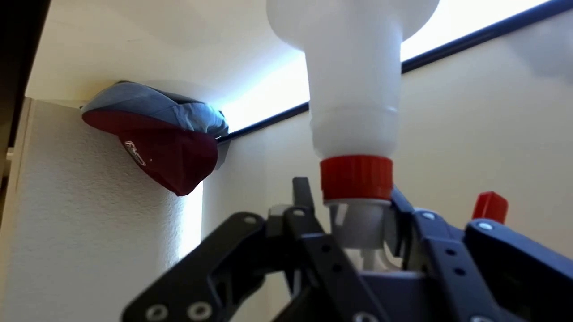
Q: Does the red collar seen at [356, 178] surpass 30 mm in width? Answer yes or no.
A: No.
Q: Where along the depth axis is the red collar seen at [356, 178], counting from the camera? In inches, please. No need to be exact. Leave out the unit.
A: 6
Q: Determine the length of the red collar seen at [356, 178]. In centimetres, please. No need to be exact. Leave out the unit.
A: 3
